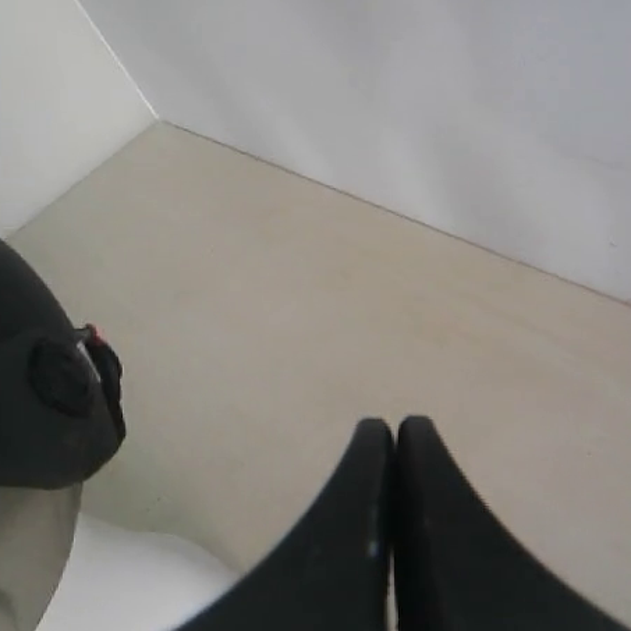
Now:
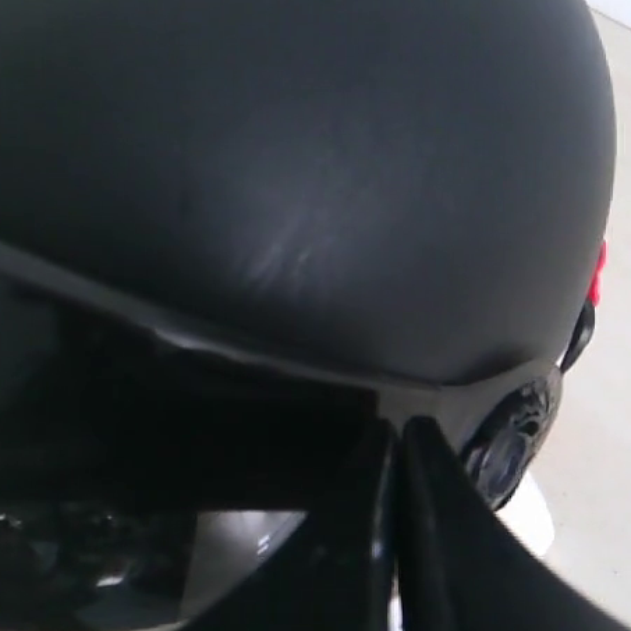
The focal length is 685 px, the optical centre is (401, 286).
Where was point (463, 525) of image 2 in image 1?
on the gripper
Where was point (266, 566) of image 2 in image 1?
on the gripper
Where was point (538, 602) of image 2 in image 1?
on the gripper
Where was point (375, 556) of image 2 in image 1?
on the gripper
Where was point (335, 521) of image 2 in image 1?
on the gripper
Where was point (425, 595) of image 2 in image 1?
on the gripper
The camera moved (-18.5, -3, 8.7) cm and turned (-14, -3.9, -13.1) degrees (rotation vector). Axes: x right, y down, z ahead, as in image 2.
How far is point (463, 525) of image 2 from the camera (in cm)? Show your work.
In image 1: it moves with the camera, so can't triangulate
Depth ≈ 8.2 cm
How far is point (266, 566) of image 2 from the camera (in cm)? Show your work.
In image 1: it moves with the camera, so can't triangulate
Depth ≈ 7.2 cm
